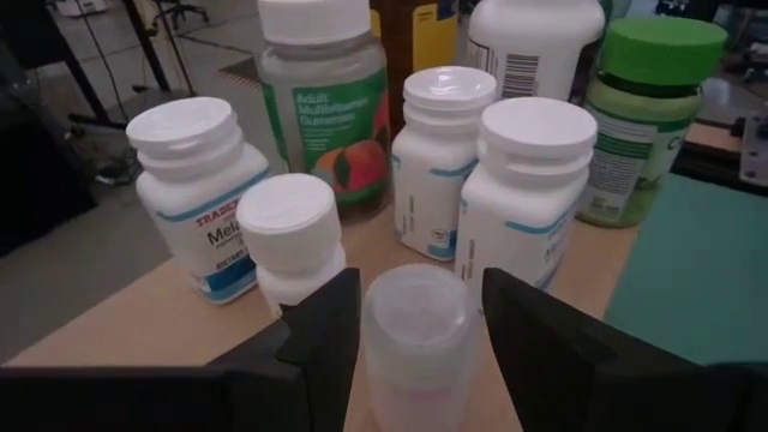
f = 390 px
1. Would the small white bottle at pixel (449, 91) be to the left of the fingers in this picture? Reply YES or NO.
NO
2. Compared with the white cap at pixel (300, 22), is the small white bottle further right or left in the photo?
right
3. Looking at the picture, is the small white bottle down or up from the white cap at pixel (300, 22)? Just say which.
down
